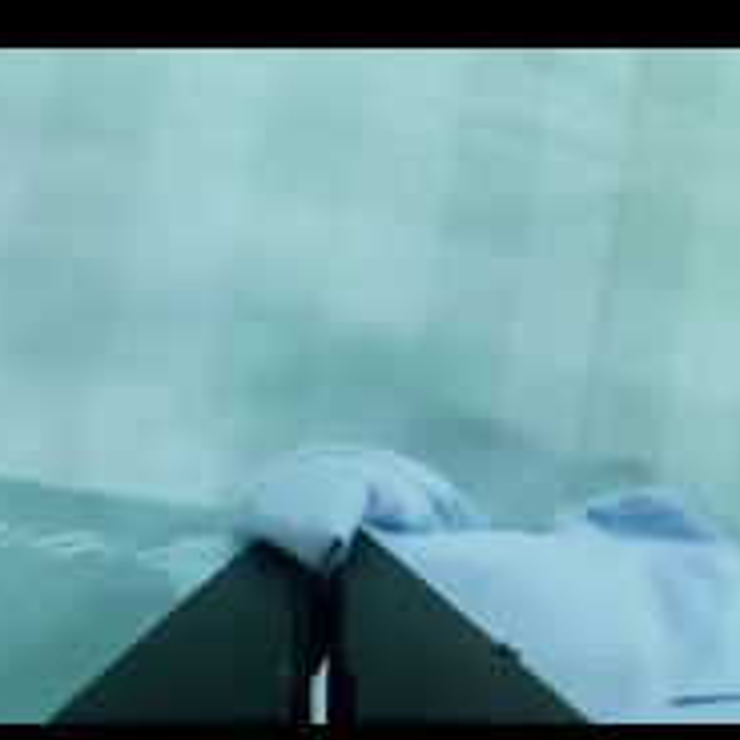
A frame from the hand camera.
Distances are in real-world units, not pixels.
- pixel (657, 444) ↔ pixel (154, 150) distance: 23.9 cm.
- closer to camera (pixel (178, 367) vs pixel (657, 444)): Pixel (178, 367).
- pixel (512, 247) distance to camera: 40.4 cm.
- pixel (154, 150) depth value: 36.2 cm.
- pixel (729, 512) z distance from camera: 42.5 cm.
